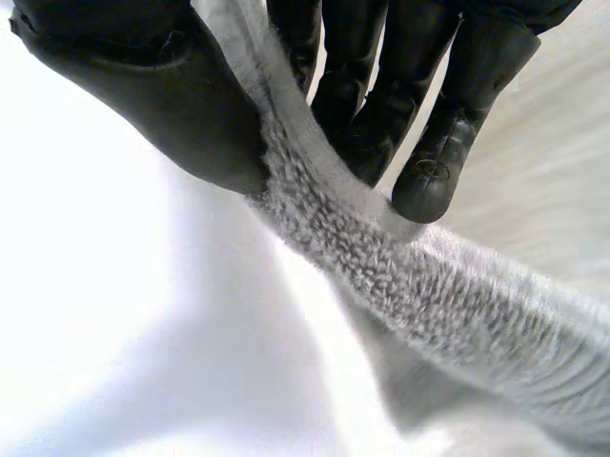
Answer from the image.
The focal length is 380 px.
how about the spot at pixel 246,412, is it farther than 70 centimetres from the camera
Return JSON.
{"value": false}
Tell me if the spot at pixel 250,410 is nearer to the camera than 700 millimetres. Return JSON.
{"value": true}
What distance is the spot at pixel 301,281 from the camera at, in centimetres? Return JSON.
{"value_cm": 60.6}
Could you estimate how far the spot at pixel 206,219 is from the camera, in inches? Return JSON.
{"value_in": 20.6}
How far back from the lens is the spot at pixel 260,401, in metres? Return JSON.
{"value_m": 0.441}
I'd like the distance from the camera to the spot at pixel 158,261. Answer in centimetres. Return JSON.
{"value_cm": 43.6}
